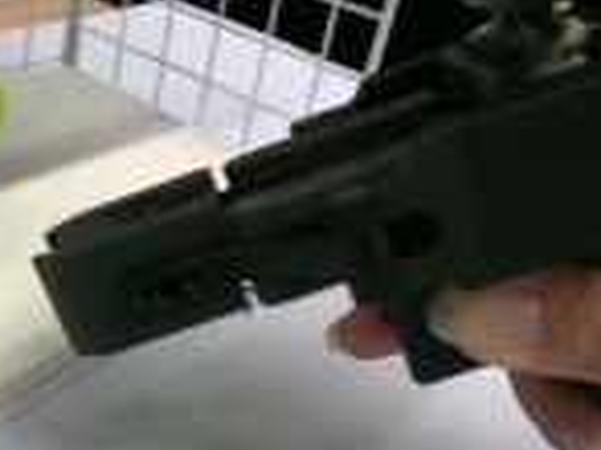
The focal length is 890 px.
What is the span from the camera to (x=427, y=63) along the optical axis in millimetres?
211

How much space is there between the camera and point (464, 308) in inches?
7.14

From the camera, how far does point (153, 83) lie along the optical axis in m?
0.471

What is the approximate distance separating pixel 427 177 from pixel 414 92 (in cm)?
5.5

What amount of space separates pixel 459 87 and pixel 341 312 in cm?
15.9

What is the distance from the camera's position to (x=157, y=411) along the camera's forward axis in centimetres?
25.6

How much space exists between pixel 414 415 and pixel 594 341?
12.1 cm

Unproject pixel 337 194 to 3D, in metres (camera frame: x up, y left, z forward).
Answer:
(0.005, -0.006, 0.165)

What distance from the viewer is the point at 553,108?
0.506 ft

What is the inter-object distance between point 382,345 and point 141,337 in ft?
0.204

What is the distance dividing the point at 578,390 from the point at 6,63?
33.5cm

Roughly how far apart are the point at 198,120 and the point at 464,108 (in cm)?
26.5

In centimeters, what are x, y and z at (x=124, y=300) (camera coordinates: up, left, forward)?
(-1.6, 3.6, 17.9)

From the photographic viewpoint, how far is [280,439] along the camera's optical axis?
0.261 m

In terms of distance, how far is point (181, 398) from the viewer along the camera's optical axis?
0.865 feet

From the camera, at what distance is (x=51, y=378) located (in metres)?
0.248

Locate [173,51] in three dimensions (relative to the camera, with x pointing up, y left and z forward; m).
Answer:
(0.101, 0.076, 0.523)

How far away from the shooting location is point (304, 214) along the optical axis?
0.168 m
